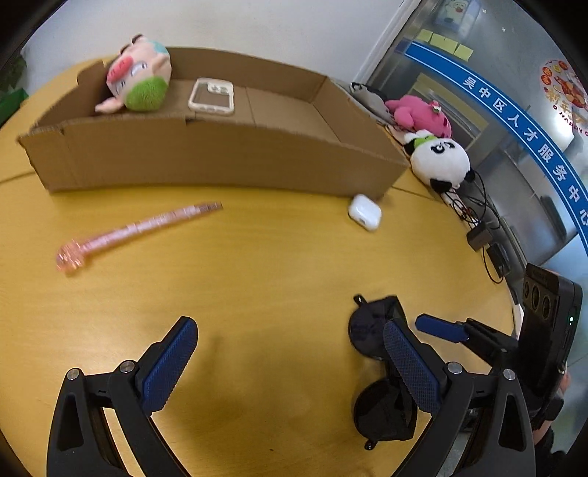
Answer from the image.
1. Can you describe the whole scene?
A yellowish wooden table has a wide, divided cardboard box at the back with a plush toy and a small white-framed item in it, and more plush toys beside it on the right. On the open tabletop are a long pinkish object, a small white object and a dark item with two rounded parts. Black gripper fingers reach in from the bottom, another black device is at the right, and a blue strip with white Chinese writing runs along a see-through panel behind the table.
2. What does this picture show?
It shows a wooden table holding an open cardboard box, some plush toys and a few small items, with black gripper parts in the foreground.
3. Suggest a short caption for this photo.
Gripper over a table with box and plush toys
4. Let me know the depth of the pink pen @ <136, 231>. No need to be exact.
It's about 160 millimeters away.
